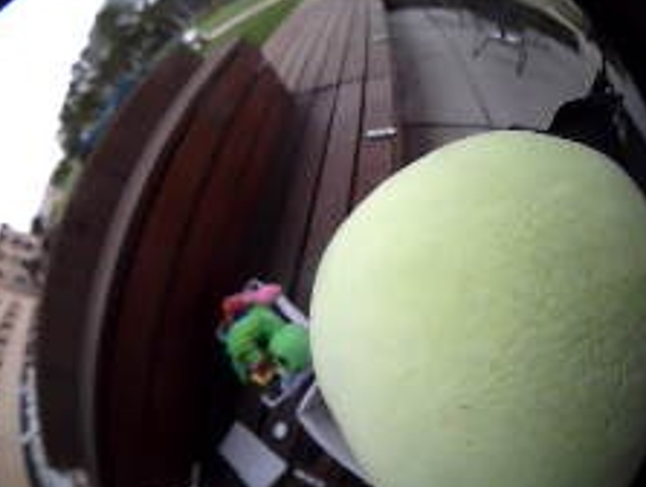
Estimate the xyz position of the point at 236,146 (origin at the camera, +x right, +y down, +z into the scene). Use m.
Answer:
(-0.368, -0.449, 0.916)

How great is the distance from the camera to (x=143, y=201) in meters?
0.601

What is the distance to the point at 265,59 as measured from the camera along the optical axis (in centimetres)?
103.7

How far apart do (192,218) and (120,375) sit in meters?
0.659

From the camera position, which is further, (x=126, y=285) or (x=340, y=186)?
(x=340, y=186)

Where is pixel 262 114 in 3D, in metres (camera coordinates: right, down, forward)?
(-0.275, -0.674, 1.040)

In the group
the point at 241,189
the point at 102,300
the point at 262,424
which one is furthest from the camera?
the point at 241,189

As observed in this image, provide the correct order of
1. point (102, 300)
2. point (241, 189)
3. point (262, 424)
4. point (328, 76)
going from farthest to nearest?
point (328, 76)
point (241, 189)
point (262, 424)
point (102, 300)

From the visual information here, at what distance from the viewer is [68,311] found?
475mm

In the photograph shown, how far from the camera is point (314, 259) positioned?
2.750 feet

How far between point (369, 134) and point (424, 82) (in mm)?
1056

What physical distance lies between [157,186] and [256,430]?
995 millimetres

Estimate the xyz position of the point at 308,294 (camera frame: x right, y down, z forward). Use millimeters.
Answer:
(-47, 180, 798)

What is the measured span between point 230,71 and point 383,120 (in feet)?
2.476

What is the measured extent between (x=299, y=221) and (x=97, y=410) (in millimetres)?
1085

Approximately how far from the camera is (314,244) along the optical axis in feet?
2.822

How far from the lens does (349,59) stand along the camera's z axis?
1267 mm

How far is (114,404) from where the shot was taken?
0.434m

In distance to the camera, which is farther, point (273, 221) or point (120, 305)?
point (273, 221)

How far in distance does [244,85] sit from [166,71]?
417 millimetres

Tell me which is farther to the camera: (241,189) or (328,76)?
(328,76)

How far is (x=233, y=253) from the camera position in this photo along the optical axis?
91.7 cm

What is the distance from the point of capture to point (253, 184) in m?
1.005
